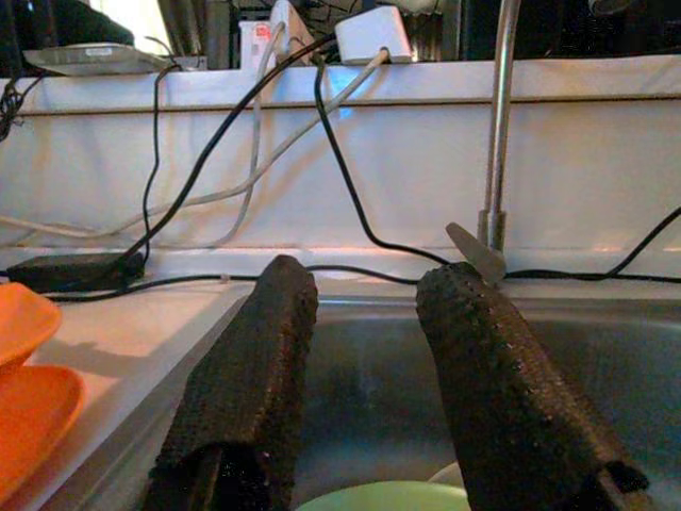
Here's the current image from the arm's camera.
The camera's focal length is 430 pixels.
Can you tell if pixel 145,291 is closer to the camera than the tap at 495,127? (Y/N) N.
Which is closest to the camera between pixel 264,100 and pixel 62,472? Pixel 62,472.
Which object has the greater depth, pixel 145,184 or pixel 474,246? Pixel 145,184.
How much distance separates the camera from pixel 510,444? 6.2 cm.
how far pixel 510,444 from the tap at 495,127 39.7 cm.
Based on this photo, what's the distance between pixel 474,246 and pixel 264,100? 27.1 cm.
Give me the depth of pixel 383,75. 44.1 cm.
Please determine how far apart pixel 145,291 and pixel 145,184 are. 13.0 cm.
